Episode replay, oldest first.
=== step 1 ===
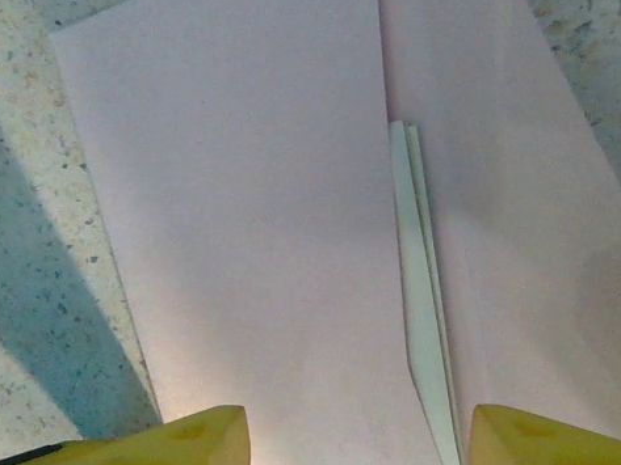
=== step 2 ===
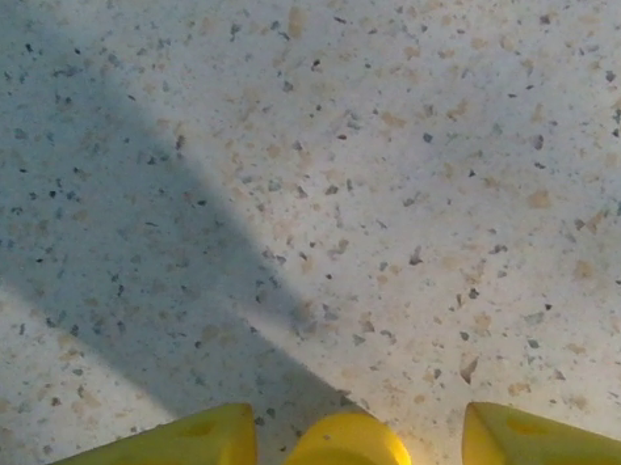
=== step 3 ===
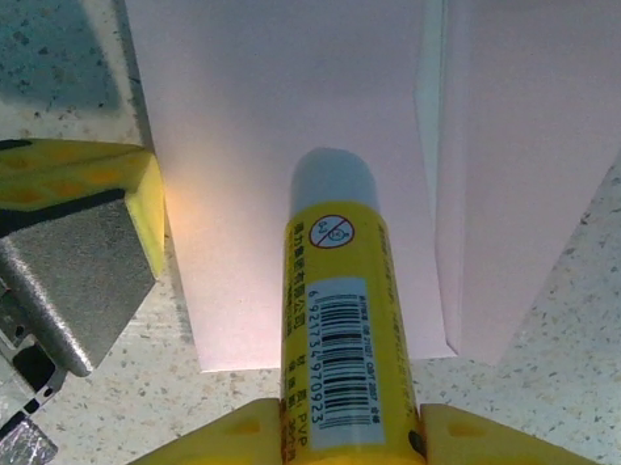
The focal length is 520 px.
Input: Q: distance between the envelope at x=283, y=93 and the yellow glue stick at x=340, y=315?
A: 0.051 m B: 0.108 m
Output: B
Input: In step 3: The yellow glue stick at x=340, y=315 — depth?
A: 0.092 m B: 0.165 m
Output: A
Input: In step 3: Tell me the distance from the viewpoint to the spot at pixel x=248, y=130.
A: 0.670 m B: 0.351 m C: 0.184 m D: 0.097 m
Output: C
